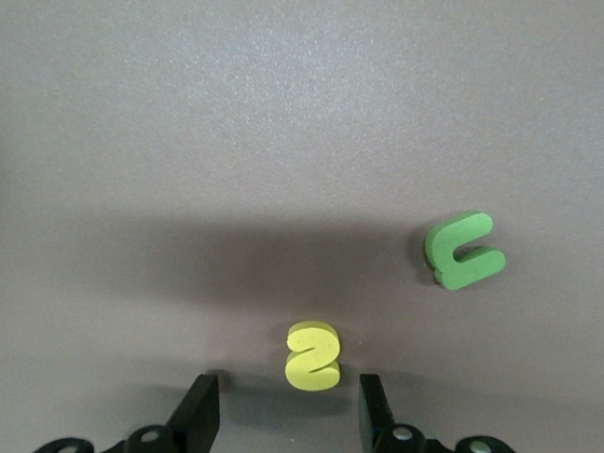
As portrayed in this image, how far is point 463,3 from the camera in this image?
14.0cm

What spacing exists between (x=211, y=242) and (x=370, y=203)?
0.06m

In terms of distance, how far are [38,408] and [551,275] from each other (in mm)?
200

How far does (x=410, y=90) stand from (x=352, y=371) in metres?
0.10

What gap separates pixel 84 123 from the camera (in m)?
0.14

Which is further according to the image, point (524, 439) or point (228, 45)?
point (524, 439)

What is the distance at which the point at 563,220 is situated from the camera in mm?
150

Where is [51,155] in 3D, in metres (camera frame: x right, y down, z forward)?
(-0.086, -0.024, 0.145)

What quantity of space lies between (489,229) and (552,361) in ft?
0.21

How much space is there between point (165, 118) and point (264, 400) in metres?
0.11

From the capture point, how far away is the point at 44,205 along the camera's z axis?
148 mm

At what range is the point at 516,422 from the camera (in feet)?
0.53

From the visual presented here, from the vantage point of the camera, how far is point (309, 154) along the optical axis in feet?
0.48

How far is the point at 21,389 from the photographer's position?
6.18 inches

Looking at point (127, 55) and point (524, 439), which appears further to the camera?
point (524, 439)

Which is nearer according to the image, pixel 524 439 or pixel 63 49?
pixel 63 49

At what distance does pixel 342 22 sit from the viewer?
14.0 centimetres

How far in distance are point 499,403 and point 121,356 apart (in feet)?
0.48

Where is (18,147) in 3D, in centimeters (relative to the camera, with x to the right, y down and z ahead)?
(-9.7, -2.7, 14.5)

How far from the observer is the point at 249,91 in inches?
5.63

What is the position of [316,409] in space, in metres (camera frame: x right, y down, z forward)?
(0.006, 0.071, 0.160)
